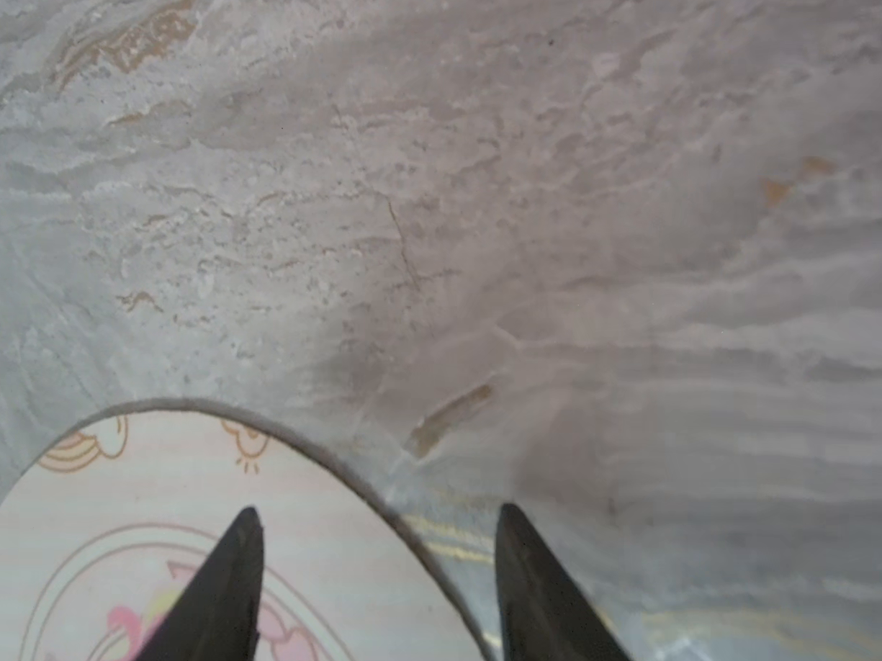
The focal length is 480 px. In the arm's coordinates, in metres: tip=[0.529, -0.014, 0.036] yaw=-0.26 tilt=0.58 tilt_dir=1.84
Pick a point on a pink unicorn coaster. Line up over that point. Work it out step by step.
Pink unicorn coaster: at (139, 508)
Going straight down, the gripper lands at: (412, 499)
Offset right in the picture ~ -0.078 m
Offset up in the picture ~ -0.013 m
Picture right, in the arm's axes = (cos(yaw), sin(yaw)) = (cos(-0.26), sin(-0.26)) = (0.966, -0.257)
Picture up, in the arm's axes = (-sin(yaw), cos(yaw)) = (0.257, 0.966)
Move = offset right * picture right + offset up * picture up = -0.078 * (0.966, -0.257) + (-0.013) * (0.257, 0.966) = (-0.079, 0.007) m
Target = tip + move = (0.529, -0.014) + (-0.079, 0.007) = (0.450, -0.007) m
Distance to move = sqrt((-0.079)**2 + 0.007**2) = 0.079 m
Lined up to begin with (within 0.02 m)? 0.079 >= 0.02, so no
